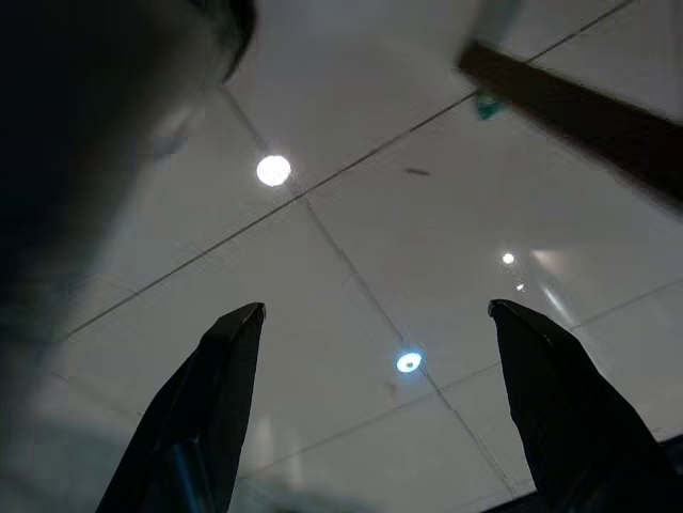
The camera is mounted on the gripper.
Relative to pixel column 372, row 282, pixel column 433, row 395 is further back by 16.1 centimetres.
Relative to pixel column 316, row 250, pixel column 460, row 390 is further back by 21.4 centimetres.
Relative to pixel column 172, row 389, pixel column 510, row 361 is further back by 2.6 centimetres.
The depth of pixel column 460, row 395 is 99.1 centimetres.
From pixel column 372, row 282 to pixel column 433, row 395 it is 34.7 centimetres.
